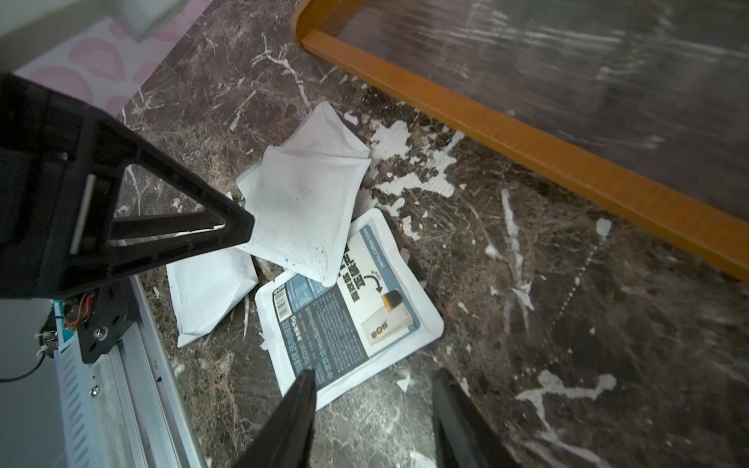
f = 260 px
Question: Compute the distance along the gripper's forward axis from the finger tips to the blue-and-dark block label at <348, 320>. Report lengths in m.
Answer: 0.082

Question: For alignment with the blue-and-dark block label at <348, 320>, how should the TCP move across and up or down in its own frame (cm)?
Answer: 1.8 left, then 4.9 down

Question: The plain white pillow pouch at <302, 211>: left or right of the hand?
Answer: left

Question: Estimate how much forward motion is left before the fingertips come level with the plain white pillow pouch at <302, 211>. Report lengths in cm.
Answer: 13.9

